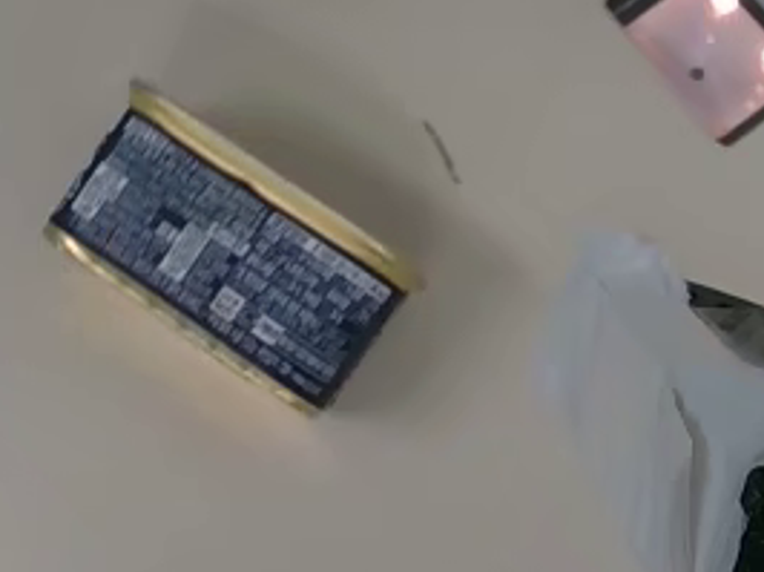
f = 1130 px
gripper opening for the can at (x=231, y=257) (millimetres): 48
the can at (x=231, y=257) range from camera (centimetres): 30
